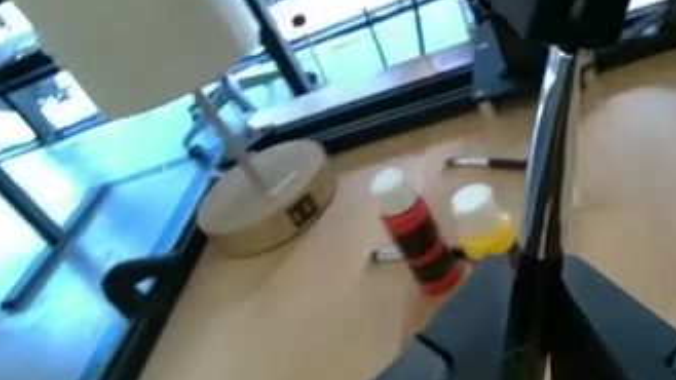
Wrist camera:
What is the Euclidean distance between the surface at x=25, y=56 and the paintbrush at pixel x=545, y=183?
A: 0.9 metres
B: 2.4 metres
C: 1.5 metres
D: 0.6 metres
B
Based on this photo, what's the distance between the surface at x=77, y=321 and the surface at x=85, y=11?
A: 1.3 metres
B: 2.2 metres
C: 3.7 metres
B
Estimate the camera's range to the paintbrush at pixel x=545, y=183. Give it in meters. Round it.
0.1 metres
Check if the surface at x=506, y=319 is closer to camera than the surface at x=77, y=321.
A: No
B: Yes
B
What's the distance to the surface at x=298, y=206 from the camera position?
A: 1.1 metres
B: 0.6 metres
C: 0.4 metres
D: 0.2 metres
B
Determine whether the surface at x=25, y=56 or the surface at x=85, y=11 is closer to the camera.
A: the surface at x=85, y=11
B: the surface at x=25, y=56
A
Tell me the distance from the viewpoint to the surface at x=95, y=171.
A: 7.8 metres
B: 3.6 metres
B
Is the surface at x=52, y=352 out past 3 metres from the camera?
A: Yes
B: No
B
